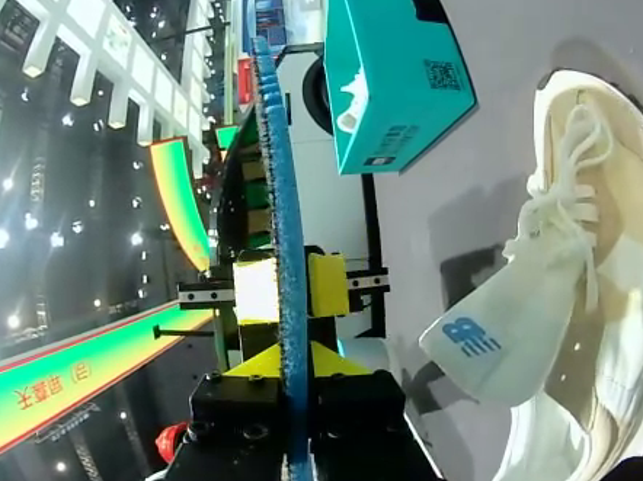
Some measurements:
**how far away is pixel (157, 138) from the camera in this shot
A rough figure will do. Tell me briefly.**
The estimated depth of pixel (157, 138) from the camera is 21 feet.

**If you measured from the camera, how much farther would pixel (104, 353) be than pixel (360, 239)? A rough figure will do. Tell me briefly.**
Pixel (104, 353) sits deeper in the scene than pixel (360, 239), by 7 feet.

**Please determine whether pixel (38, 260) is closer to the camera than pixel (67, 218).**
Yes

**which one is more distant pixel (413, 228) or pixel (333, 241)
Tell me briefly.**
Comparing how far pixel (413, 228) and pixel (333, 241) are from the camera, the farther is pixel (333, 241).

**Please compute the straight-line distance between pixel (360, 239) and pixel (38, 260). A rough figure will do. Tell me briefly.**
Going straight from pixel (360, 239) to pixel (38, 260) covers 17 feet.

